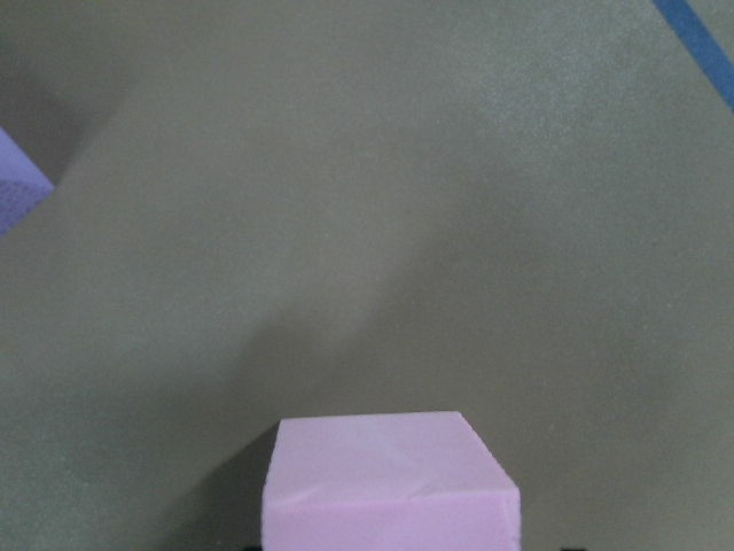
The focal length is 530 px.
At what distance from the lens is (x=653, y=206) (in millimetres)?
186

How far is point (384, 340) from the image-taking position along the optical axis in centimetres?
18.3

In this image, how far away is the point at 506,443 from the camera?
0.620ft

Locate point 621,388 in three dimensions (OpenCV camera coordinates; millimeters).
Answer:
(91, 41, 190)

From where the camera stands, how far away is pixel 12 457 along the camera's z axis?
178 mm

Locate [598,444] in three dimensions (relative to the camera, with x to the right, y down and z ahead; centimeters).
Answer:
(8.4, 6.2, 19.1)

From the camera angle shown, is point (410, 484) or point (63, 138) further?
point (63, 138)

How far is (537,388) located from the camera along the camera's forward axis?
18.8cm

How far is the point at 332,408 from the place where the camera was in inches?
7.24

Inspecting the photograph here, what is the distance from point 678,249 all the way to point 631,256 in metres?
0.017

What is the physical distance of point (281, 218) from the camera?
0.178 metres

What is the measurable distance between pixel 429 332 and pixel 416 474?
64 millimetres

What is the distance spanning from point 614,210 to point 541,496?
0.106 m

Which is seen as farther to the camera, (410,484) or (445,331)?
(445,331)

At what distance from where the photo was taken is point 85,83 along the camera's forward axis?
0.559ft

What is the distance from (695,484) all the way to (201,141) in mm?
215

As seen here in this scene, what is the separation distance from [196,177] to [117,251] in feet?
0.118

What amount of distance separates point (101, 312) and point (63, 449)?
49mm

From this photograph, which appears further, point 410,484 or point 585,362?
point 585,362

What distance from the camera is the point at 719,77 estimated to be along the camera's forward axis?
0.603 feet

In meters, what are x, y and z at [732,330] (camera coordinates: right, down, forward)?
(0.132, 0.020, 0.191)
